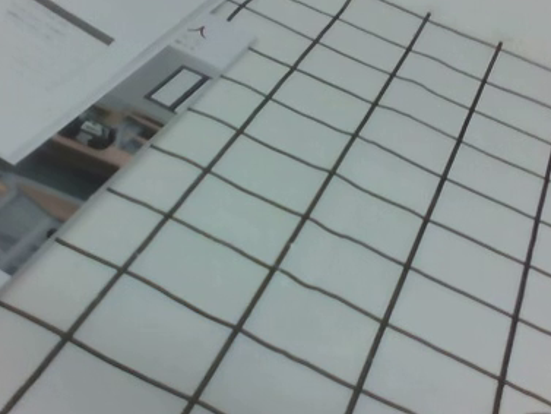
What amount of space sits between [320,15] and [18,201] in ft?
0.866

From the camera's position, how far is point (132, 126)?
393mm

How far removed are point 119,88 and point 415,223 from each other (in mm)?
150

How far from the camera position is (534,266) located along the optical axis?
1.334 ft

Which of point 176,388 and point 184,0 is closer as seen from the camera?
point 176,388

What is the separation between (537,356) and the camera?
0.360 meters

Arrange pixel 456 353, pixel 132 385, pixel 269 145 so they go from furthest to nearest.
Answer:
pixel 269 145
pixel 456 353
pixel 132 385

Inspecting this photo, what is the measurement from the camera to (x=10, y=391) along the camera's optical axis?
274mm

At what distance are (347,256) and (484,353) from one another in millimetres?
67

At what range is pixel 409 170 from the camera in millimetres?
438

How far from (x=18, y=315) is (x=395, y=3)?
36.6 centimetres

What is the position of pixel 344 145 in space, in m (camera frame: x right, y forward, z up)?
(0.034, 0.438, 0.030)

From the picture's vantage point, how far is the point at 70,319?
0.993ft

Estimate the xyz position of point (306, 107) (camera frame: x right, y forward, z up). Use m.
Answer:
(0.016, 0.455, 0.051)

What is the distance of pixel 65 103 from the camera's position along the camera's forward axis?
1.275 ft

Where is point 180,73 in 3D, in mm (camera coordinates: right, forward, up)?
(-47, 440, 66)

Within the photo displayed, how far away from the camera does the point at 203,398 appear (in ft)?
0.964

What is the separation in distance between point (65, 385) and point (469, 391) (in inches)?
5.91

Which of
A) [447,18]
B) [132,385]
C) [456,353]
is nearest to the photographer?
[132,385]

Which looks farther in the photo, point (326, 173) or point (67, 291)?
point (326, 173)

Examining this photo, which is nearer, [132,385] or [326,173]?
[132,385]

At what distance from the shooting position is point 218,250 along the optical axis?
1.154ft

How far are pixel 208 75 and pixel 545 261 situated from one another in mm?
185
